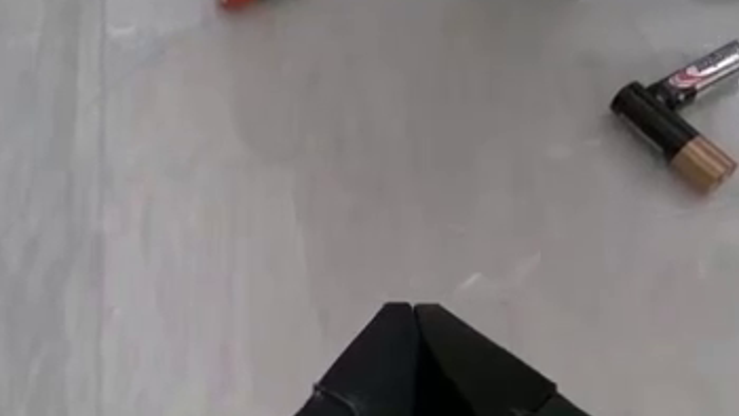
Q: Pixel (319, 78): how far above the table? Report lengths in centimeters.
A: Approximately 0.0 centimeters.
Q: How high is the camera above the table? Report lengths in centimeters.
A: Approximately 19.7 centimeters.
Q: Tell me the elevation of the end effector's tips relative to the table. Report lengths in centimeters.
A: Approximately 9.6 centimeters.
